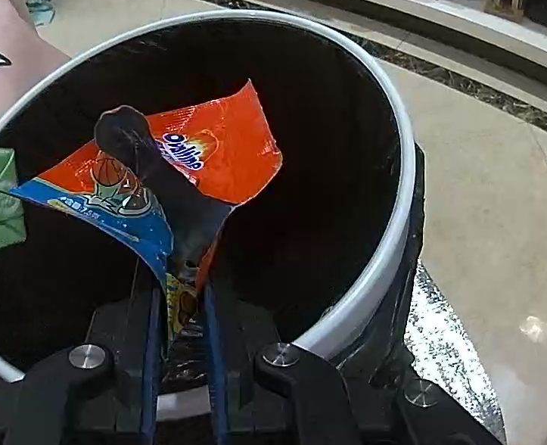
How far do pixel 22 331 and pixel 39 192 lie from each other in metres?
0.09

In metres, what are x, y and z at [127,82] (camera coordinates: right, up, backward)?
(-0.081, 0.079, -0.245)

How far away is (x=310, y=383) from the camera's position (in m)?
0.08

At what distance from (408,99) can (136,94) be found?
0.73 meters

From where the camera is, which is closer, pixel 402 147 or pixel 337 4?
pixel 402 147

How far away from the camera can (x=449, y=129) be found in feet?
2.67

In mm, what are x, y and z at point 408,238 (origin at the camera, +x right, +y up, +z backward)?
(44, -6, -146)

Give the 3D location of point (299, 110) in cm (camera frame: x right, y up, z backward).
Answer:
(1.4, 5.6, -23.5)

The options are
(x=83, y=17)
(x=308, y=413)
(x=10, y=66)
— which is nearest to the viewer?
(x=308, y=413)

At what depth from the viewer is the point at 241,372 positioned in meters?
0.08

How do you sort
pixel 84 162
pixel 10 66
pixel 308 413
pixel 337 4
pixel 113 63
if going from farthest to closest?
1. pixel 337 4
2. pixel 10 66
3. pixel 113 63
4. pixel 84 162
5. pixel 308 413

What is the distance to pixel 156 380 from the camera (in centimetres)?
8.0

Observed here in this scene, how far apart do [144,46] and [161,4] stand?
3.929 feet

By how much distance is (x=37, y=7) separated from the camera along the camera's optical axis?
4.480ft

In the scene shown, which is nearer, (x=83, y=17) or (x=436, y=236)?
(x=436, y=236)

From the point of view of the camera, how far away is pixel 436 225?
2.344ft

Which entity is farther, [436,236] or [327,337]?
[436,236]

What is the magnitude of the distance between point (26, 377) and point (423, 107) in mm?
889

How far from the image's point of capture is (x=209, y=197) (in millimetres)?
105

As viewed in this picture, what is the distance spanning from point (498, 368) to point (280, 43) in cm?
55.9

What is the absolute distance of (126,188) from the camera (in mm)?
106

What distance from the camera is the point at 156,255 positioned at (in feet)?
0.34

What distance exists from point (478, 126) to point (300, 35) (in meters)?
0.71
